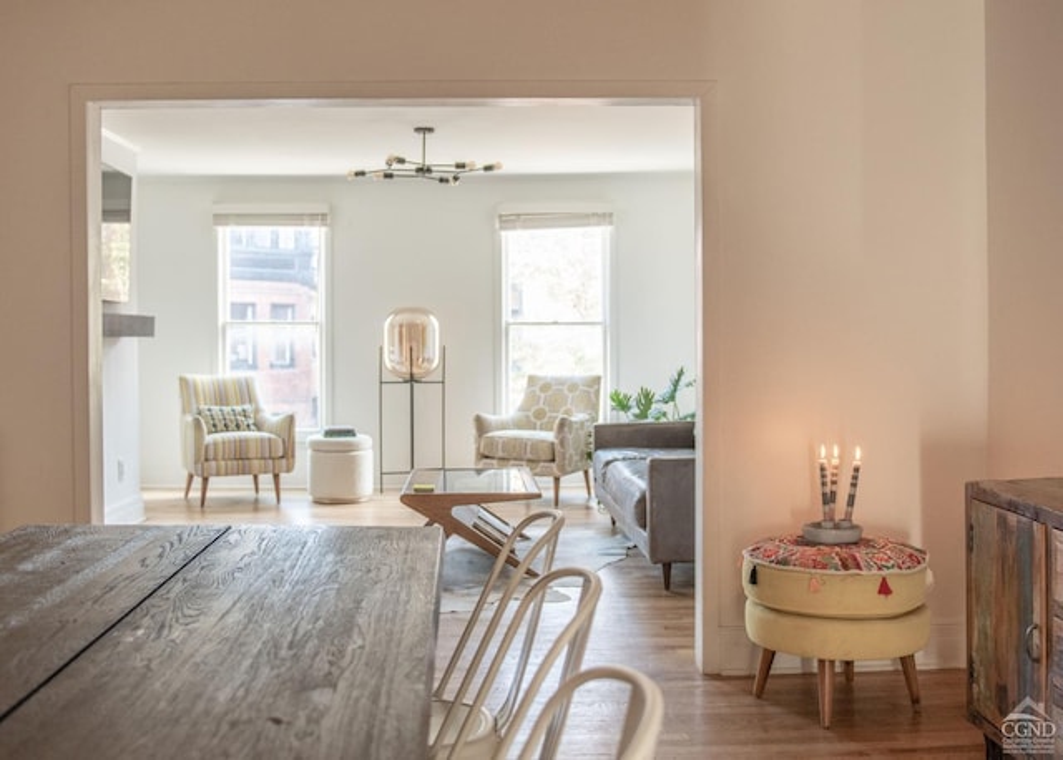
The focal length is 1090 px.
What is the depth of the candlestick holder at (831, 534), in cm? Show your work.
Endpoints: (801, 532), (862, 532)
Real size ≈ 20.6 cm
Apparent size = 862 − 801 = 61 px
Depth = focal length × real size ÷ apparent size = 1090 × 20.6 ÷ 61 = 368.1 cm
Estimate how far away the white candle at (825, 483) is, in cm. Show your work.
Endpoints: (822, 444), (826, 522)
Real size ≈ 26.7 cm
Apparent size = √((826 − 822)² + (522 − 444)²) = 78 px
Depth = focal length × real size ÷ apparent size = 1090 × 26.7 ÷ 78 = 373.1 cm
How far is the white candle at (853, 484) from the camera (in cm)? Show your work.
Endpoints: (859, 447), (847, 522)
Real size ≈ 25.7 cm
Apparent size = √((859 − 847)² + (522 − 447)²) = 76 px
Depth = focal length × real size ÷ apparent size = 1090 × 25.7 ÷ 76 = 368.6 cm
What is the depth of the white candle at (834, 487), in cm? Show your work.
Endpoints: (835, 443), (833, 520)
Real size ≈ 26.4 cm
Apparent size = √((835 − 833)² + (520 − 443)²) = 77 px
Depth = focal length × real size ÷ apparent size = 1090 × 26.4 ÷ 77 = 373.7 cm
